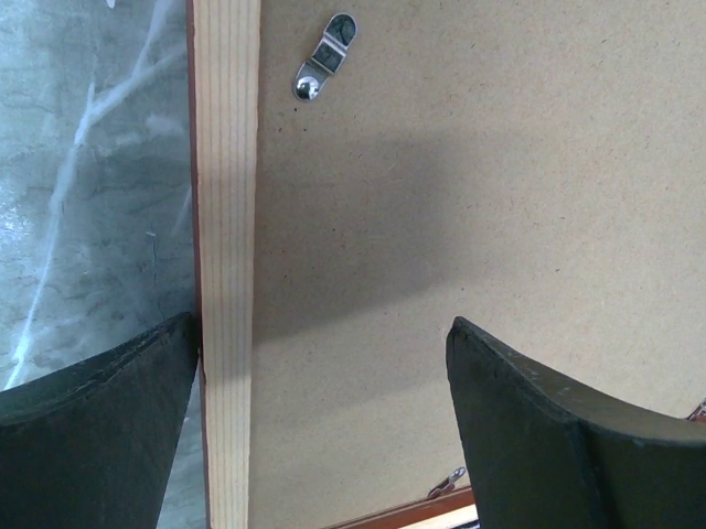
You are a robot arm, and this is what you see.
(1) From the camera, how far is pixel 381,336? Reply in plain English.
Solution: It's about 18.2cm away.
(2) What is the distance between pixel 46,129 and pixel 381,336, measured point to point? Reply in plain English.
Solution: Best guess: 12.5cm.
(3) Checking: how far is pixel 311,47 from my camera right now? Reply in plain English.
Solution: I'd say 12.5cm.
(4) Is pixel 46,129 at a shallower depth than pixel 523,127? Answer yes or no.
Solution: yes
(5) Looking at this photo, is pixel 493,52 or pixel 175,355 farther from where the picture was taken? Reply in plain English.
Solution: Probably pixel 493,52.
